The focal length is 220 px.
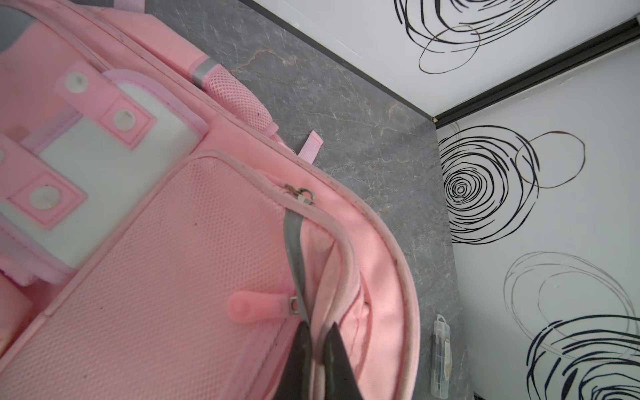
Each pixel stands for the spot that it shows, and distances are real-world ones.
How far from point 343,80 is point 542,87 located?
50.3 centimetres

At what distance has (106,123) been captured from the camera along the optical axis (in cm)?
13.4

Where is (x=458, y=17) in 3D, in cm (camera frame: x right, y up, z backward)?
(26.4, 32.8, -41.9)

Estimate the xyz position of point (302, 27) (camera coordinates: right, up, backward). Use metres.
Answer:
(-0.028, 0.308, -0.417)

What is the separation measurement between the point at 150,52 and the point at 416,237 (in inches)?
20.36

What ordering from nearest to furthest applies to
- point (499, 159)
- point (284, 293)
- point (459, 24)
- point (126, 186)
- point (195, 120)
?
1. point (284, 293)
2. point (126, 186)
3. point (195, 120)
4. point (459, 24)
5. point (499, 159)

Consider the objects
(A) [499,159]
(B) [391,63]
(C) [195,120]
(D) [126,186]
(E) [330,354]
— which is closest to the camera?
(E) [330,354]

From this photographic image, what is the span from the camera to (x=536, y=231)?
1.721 ft

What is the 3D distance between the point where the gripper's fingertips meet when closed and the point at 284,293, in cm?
2.1

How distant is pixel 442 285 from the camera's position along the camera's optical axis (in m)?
0.537

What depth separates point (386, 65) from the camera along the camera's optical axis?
512 mm

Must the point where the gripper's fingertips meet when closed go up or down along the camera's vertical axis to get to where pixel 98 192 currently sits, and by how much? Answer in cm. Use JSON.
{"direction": "up", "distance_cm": 5.7}

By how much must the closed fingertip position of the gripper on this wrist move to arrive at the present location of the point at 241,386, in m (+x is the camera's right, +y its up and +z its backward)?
(-0.032, -0.022, -0.002)

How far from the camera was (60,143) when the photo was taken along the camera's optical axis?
12.5 cm

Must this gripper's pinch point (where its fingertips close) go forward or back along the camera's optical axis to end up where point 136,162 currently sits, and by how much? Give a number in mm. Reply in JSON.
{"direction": "forward", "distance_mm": 43}

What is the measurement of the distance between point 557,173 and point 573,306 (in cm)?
26.8

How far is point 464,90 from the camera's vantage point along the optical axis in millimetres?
603

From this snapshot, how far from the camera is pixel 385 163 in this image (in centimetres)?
48.5

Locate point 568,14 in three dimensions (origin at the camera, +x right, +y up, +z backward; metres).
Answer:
(0.467, 0.332, -0.418)

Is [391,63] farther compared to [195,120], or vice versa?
[391,63]

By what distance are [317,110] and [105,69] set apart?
0.285 metres

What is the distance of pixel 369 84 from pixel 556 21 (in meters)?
0.361

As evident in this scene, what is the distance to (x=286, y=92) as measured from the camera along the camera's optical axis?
354 millimetres

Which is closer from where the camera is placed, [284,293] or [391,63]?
[284,293]

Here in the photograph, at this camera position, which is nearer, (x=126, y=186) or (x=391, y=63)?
(x=126, y=186)

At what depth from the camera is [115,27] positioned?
6.45 inches

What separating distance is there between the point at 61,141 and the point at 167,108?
0.056 meters
